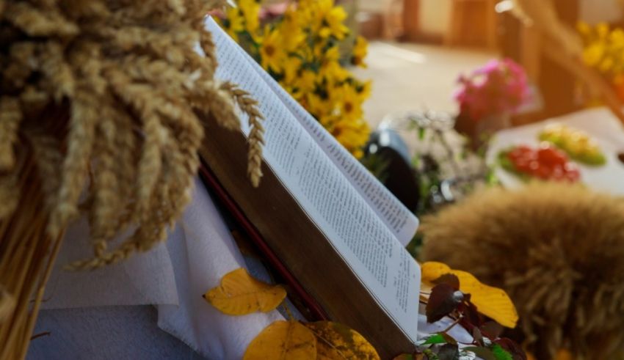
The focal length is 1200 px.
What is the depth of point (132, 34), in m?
0.589
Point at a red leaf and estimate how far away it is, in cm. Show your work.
Position in the image: (443, 302)
Endpoints: (426, 320), (454, 289)
Span in the image = sqrt((454 - 426)^2 + (320 - 289)^2) = 42 px
Physical span: about 2.7 cm
Distance from the camera = focal length * physical span / span in the image = 1200 * 2.7 / 42 = 77.1 cm
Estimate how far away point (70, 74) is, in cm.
57.9
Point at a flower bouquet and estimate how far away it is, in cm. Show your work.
Position in the image: (490, 98)
Endpoints: (463, 133), (516, 63)
Span in the image = sqrt((516 - 463)^2 + (133 - 63)^2) = 88 px
Physical span: about 17.0 cm
Distance from the camera = focal length * physical span / span in the image = 1200 * 17.0 / 88 = 231.8 cm
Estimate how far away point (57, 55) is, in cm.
58.1
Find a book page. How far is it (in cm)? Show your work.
Position in the image: (327, 194)
Endpoints: (208, 18), (415, 339)
Span in the image = sqrt((415 - 208)^2 + (339 - 18)^2) = 382 px
Physical span: about 24.6 cm
Distance from the camera = focal length * physical span / span in the image = 1200 * 24.6 / 382 = 77.3 cm
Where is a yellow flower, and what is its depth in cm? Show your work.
Position in the image: (291, 30)
Endpoints: (289, 5), (294, 50)
Span in the image = sqrt((294 - 289)^2 + (50 - 5)^2) = 45 px
Physical span: about 4.3 cm
Distance from the camera = focal length * physical span / span in the image = 1200 * 4.3 / 45 = 114.7 cm
